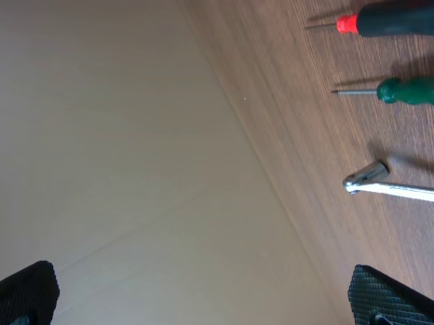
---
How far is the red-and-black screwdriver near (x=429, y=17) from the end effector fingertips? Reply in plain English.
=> Something like 5.7 in.
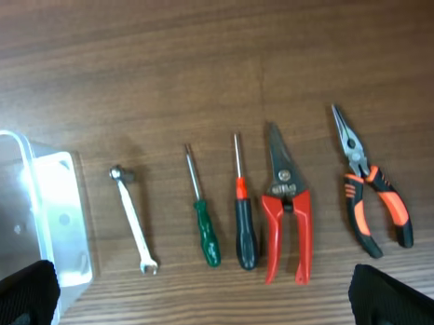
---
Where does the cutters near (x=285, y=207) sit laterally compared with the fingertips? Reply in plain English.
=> I'd say 3.4 in to the right.
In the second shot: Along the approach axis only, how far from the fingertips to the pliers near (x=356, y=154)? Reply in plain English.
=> Something like 8.6 in.
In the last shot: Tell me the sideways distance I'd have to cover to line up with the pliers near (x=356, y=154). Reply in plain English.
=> Probably 6.2 in to the right.
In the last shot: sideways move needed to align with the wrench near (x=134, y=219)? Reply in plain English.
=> I'd say 3.0 in to the left.
